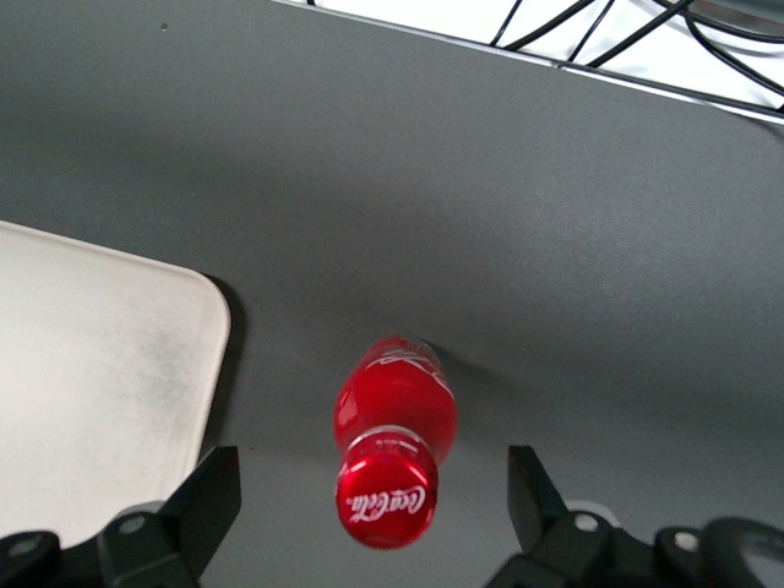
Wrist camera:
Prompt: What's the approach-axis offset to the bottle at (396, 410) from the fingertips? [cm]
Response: 1.0 cm.

